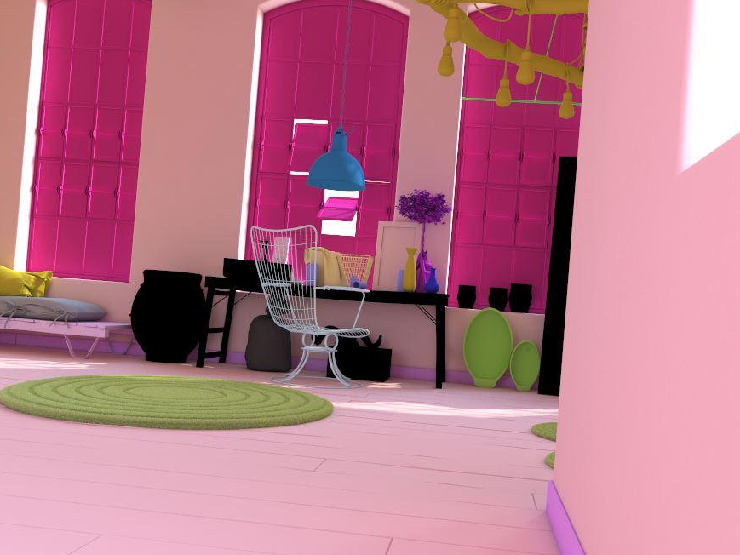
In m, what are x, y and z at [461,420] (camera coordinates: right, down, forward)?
(0.57, 0.89, 4.66)

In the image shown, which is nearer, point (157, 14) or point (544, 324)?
point (544, 324)

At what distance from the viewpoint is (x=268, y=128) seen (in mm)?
7685

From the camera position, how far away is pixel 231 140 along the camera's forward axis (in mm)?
7511

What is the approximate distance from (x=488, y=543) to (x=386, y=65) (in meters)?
6.10

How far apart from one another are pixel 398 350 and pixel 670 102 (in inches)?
235

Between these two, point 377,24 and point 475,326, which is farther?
point 377,24

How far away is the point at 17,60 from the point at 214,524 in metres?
7.11

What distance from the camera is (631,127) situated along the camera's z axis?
5.40 feet

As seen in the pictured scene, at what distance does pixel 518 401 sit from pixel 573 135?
9.21 feet

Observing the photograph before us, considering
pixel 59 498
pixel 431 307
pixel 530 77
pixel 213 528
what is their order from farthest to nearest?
1. pixel 431 307
2. pixel 530 77
3. pixel 59 498
4. pixel 213 528

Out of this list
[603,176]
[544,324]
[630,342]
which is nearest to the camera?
[630,342]

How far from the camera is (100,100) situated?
313 inches

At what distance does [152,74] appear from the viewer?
7.65m

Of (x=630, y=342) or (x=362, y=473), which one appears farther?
(x=362, y=473)

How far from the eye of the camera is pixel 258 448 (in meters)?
3.34

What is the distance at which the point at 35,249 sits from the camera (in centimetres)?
798

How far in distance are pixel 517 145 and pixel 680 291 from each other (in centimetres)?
640

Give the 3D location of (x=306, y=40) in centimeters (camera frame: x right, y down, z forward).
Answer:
(-64, -238, 768)

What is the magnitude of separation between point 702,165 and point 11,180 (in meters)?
7.94

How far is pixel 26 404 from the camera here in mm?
3821

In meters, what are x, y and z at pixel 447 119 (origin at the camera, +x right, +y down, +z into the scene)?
(0.74, -1.50, 7.22)

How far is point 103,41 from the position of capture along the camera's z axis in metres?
7.98
